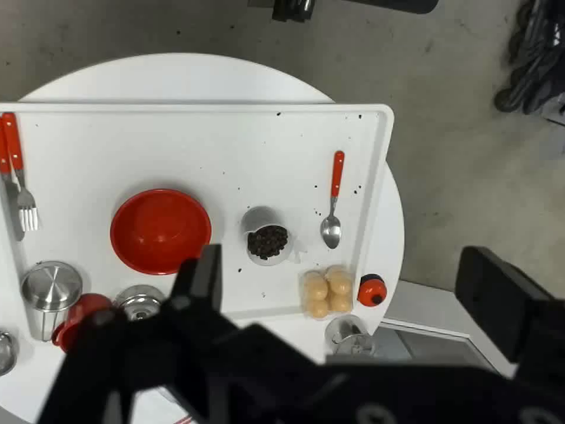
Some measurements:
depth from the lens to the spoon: 84 centimetres
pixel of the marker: marker not found
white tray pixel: (185, 108)
